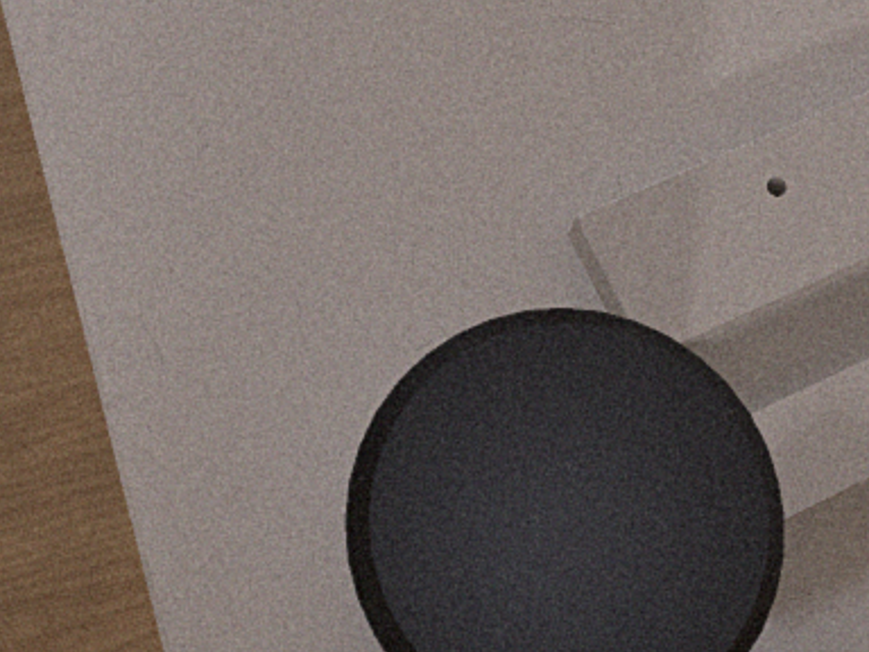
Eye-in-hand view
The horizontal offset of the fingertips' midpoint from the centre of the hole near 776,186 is 6 inches.
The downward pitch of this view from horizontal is 73 deg.
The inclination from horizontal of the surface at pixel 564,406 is 0 deg.
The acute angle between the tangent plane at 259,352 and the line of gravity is 90 deg.
